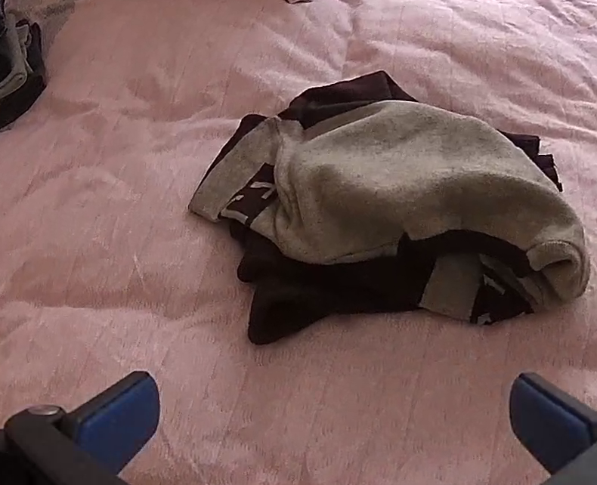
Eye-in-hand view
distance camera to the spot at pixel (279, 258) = 0.461 m.
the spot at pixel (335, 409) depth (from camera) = 0.420 m.
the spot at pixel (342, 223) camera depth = 0.445 m.
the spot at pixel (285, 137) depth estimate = 0.565 m.
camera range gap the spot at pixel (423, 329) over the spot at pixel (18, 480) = 0.364 m.
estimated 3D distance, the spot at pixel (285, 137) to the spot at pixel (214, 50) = 0.232 m.
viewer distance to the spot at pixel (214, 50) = 0.713 m.
